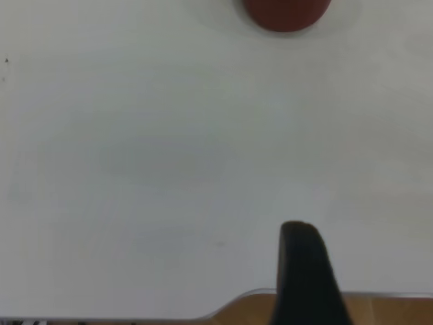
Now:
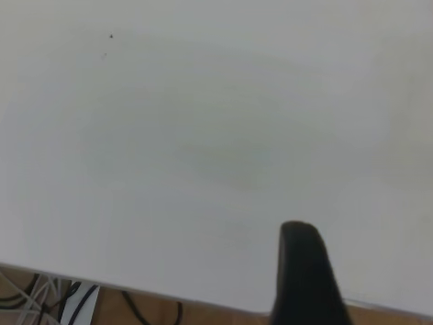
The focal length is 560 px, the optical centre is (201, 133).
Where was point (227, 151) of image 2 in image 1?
[142, 161]
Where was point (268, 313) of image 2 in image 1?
on the gripper
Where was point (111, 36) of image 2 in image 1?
[7, 60]
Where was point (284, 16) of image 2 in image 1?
[183, 18]
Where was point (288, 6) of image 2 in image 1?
[186, 8]
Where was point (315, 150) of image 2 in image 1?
[229, 147]
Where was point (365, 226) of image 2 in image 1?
[286, 215]
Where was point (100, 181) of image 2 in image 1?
[14, 212]
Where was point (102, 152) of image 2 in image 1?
[12, 182]
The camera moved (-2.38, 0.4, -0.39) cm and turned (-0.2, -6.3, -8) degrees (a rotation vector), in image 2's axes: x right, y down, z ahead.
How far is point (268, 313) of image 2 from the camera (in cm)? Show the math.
Match in image 1: it moves with the camera, so can't triangulate
Depth: about 8.9 cm
